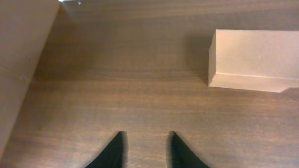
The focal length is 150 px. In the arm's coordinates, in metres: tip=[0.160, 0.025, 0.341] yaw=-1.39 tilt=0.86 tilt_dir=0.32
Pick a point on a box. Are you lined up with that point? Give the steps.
Box: at (254, 58)
Spot straight below the gripper: (169, 144)
Offset right in the image ≈ 0.220 m
Offset up in the image ≈ 0.195 m
Image right, in the arm's axes = (cos(yaw), sin(yaw)) = (cos(-1.39), sin(-1.39)) = (0.180, -0.984)
Image up, in the arm's axes = (-sin(yaw), cos(yaw)) = (0.984, 0.180)
Move = offset right × image right + offset up × image up = 0.220 × (0.180, -0.984) + 0.195 × (0.984, 0.180) = (0.231, -0.181) m
New position = tip + move = (0.160, 0.025) + (0.231, -0.181) = (0.391, -0.156) m
Length of the move = √(0.231² + (-0.181)²) = 0.293 m
Lined up (within 0.02 m)? 0.293 ≥ 0.02, so no
